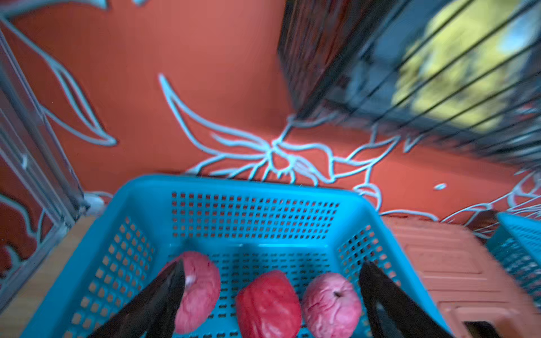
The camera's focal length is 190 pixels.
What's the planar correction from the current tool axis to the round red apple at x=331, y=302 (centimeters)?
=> 6.9 cm right, 15.4 cm down
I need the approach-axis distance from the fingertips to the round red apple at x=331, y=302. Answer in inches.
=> 2.8 in
